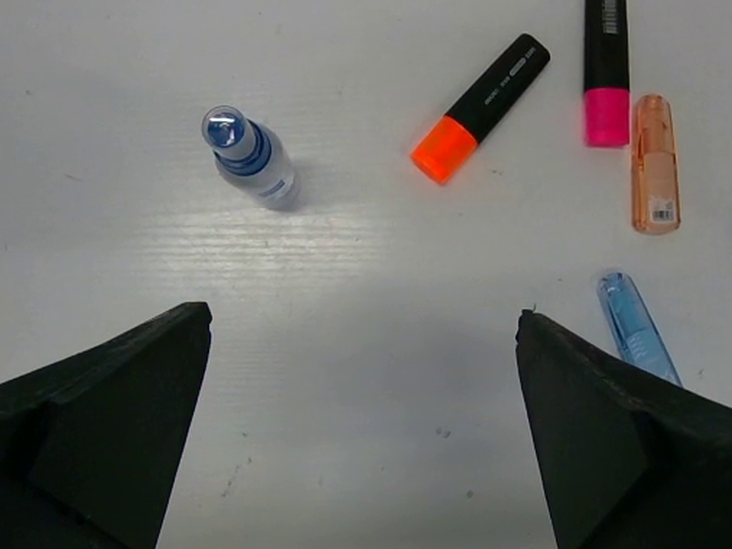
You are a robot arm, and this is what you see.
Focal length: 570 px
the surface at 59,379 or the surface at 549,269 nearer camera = The surface at 59,379.
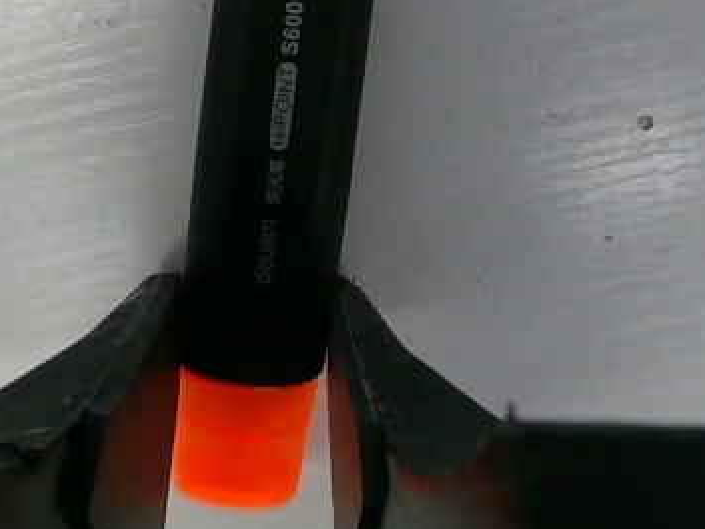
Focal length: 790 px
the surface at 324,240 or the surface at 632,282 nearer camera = The surface at 324,240.
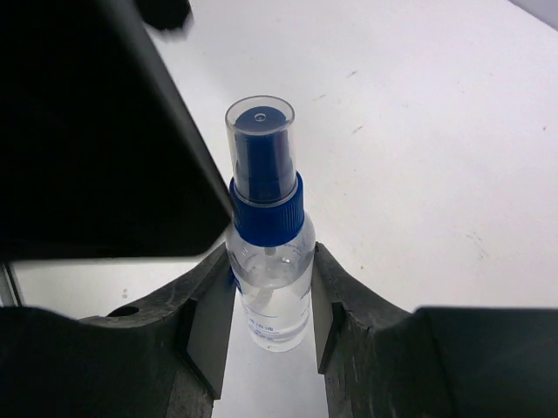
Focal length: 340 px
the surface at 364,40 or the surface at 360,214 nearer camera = The surface at 360,214.
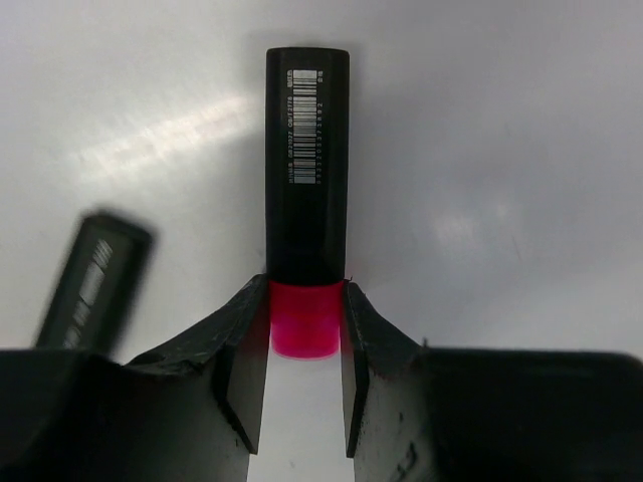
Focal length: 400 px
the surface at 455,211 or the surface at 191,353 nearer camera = The surface at 191,353.
